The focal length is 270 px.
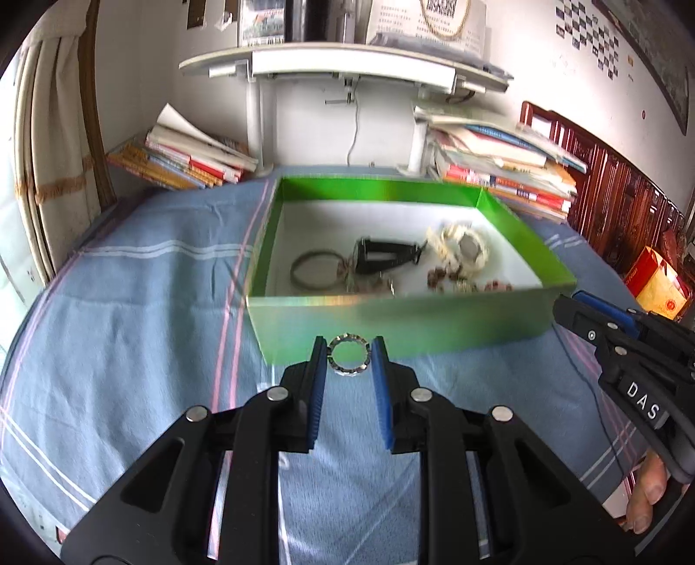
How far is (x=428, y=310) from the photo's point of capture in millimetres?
164

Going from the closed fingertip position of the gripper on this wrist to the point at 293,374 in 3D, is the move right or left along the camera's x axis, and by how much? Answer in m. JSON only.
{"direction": "left", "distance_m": 0.020}

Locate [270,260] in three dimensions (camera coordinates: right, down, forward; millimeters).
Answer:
(-67, -13, 228)

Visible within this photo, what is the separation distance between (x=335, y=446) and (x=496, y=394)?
13.4 cm

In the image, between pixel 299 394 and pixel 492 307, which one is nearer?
pixel 299 394

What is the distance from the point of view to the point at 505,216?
0.936 ft

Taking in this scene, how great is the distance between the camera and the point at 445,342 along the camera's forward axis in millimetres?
195

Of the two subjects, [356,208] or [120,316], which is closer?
[120,316]

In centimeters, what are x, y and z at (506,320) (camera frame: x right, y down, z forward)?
(13.1, 3.6, 18.9)

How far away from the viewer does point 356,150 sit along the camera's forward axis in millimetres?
581

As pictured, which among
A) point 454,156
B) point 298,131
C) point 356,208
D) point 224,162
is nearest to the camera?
point 356,208

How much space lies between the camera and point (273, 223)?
240mm

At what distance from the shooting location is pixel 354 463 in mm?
141

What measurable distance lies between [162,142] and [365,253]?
381mm

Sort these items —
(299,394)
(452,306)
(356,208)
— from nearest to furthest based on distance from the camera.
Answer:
(299,394), (452,306), (356,208)

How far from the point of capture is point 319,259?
0.947ft

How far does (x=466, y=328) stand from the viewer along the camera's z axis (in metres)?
0.185

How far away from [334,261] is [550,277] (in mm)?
233

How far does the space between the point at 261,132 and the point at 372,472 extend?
56.5cm

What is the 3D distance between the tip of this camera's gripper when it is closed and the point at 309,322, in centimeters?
3.7

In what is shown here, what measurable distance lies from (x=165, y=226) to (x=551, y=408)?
0.522 m

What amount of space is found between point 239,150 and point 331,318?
48.2cm

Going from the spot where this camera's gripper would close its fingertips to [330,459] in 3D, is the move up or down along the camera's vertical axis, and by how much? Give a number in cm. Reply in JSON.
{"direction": "down", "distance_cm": 8.3}

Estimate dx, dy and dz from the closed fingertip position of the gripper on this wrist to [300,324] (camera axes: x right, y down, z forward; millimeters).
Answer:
(-28, -5, 29)

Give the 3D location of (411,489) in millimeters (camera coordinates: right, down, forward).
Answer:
(41, 136, 127)

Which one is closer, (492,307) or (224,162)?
(492,307)

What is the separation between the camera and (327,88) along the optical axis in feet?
1.552
